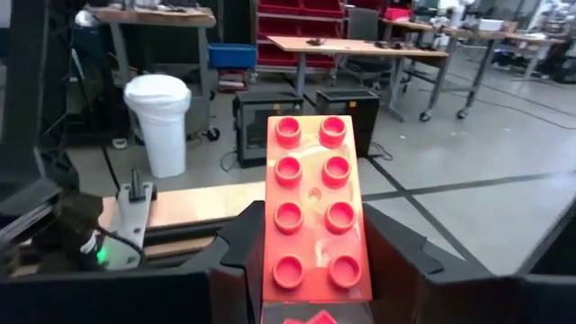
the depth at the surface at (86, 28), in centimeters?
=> around 187.8 cm
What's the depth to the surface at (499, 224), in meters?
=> around 1.819 m
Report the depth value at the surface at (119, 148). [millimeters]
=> around 2163 mm
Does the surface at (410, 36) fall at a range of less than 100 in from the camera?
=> no
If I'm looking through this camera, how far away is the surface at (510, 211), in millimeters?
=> around 1950 mm
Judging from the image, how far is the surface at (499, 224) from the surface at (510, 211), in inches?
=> around 9.0 in
